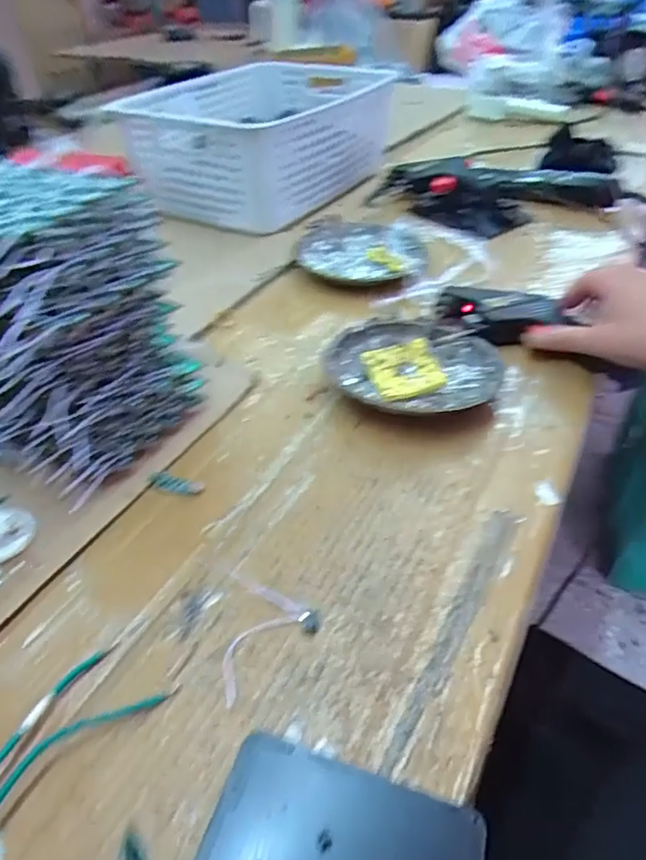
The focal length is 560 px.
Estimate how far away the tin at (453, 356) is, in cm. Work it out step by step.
Opposite edges: (324, 367), (504, 367)
True size ≈ 15.6 cm
Apparent size = 504 − 324 = 180 px
Depth = focal length × true size / apparent size = 560 × 15.6 / 180 = 48.5 cm
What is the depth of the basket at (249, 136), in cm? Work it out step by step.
Opposite edges: (125, 152), (395, 80)
True size ≈ 40.3 cm
Apparent size = √((395 − 125)² + (152 − 80)²) = 279 px
Depth = focal length × true size / apparent size = 560 × 40.3 / 279 = 80.9 cm
